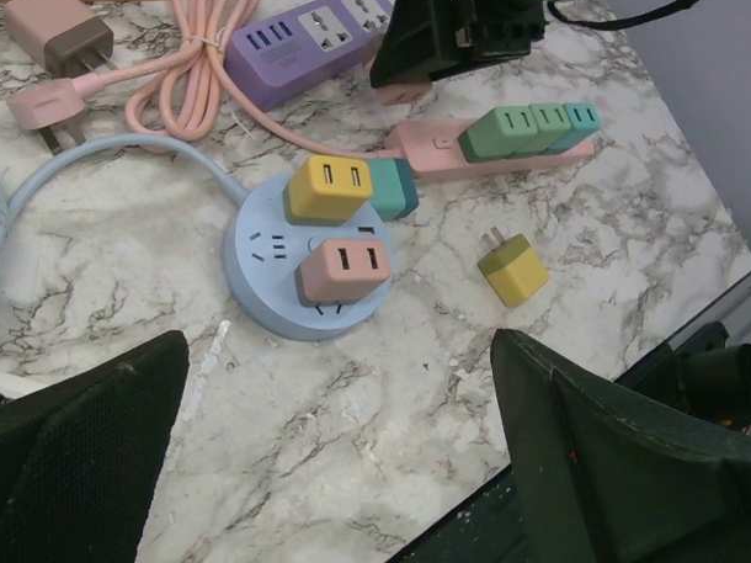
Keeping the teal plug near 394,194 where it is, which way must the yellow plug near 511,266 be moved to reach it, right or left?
left

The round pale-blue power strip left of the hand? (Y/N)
Y

